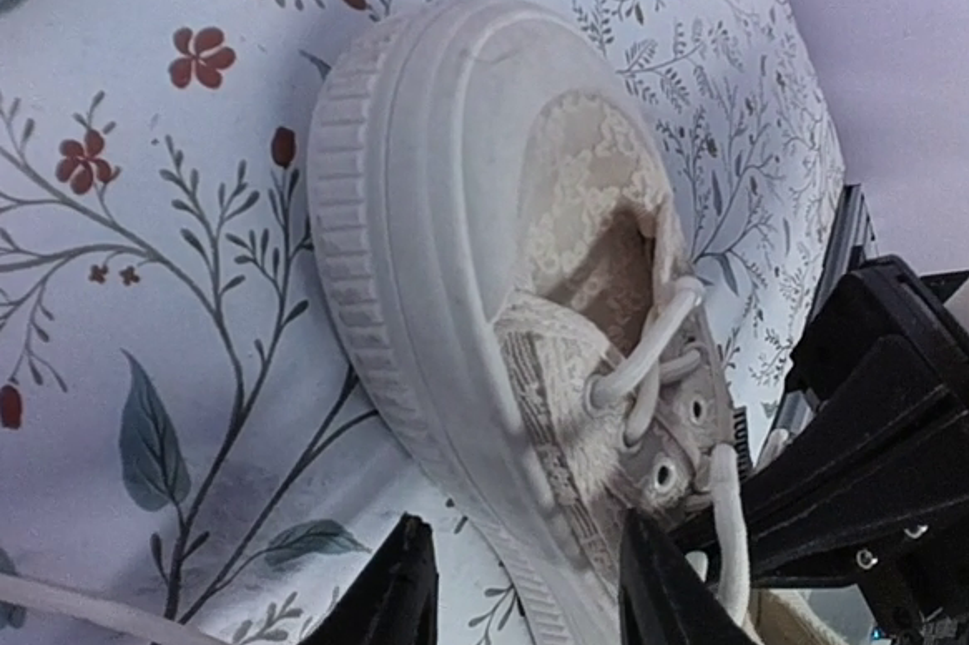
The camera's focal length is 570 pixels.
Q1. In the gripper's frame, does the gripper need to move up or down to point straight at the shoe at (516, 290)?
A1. up

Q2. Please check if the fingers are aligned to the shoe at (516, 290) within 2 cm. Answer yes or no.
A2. no

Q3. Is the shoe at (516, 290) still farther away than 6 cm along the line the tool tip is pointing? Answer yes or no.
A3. no

